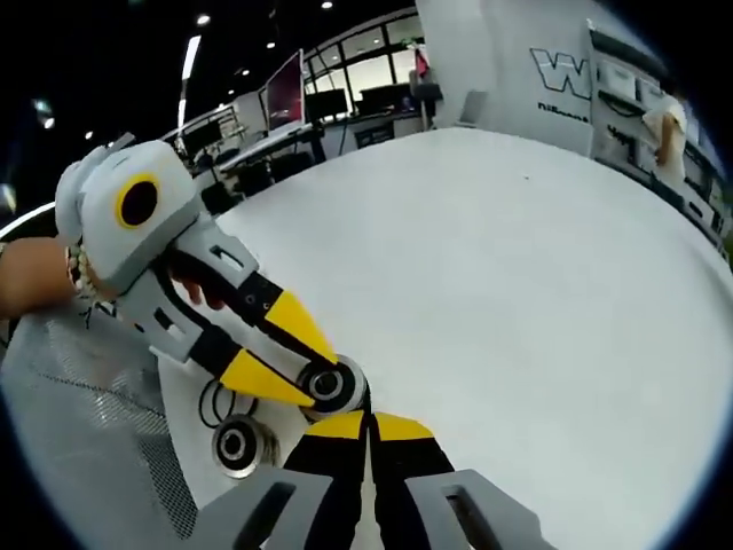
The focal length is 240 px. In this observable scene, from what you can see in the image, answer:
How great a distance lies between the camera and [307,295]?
0.688ft

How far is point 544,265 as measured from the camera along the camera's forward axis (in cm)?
18.5

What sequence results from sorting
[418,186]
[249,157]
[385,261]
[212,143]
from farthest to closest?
1. [212,143]
2. [249,157]
3. [418,186]
4. [385,261]

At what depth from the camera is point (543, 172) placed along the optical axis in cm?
36.2

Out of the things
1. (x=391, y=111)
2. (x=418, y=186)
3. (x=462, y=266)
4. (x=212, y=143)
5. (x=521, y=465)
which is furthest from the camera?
(x=212, y=143)

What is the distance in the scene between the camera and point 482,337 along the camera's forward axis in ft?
0.492

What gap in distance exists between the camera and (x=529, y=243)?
0.210 metres

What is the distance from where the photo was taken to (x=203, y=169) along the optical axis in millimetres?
2532

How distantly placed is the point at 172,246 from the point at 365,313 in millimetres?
144

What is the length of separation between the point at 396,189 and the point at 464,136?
1.786 ft

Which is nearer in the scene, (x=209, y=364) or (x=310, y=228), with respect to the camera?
(x=209, y=364)

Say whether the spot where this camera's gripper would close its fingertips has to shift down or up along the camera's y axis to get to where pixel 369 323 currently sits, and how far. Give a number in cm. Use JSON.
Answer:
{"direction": "up", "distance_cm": 3.9}

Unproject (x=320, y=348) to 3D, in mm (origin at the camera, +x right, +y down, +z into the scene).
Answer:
(-26, 30, 125)

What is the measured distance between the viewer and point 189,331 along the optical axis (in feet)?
0.324

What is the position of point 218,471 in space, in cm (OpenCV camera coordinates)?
(-10.1, 11.9, 10.5)

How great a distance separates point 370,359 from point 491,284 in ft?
0.376

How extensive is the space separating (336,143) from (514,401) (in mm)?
2000

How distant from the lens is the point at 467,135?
2.165ft

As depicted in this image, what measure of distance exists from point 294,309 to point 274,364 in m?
0.063

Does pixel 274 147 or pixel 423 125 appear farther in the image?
pixel 423 125

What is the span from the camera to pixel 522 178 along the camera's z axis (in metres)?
0.341

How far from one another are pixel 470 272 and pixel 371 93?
3.022 m

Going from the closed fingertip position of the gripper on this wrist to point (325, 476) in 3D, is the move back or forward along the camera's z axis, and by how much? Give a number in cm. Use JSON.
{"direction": "back", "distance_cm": 6.8}

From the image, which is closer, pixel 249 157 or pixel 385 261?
pixel 385 261

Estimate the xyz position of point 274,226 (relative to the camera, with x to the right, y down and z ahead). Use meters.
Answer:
(-0.140, -0.098, 0.330)

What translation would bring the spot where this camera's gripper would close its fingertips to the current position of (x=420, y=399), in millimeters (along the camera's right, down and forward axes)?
(26, 0, 4)

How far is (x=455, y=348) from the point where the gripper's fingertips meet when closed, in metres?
0.062
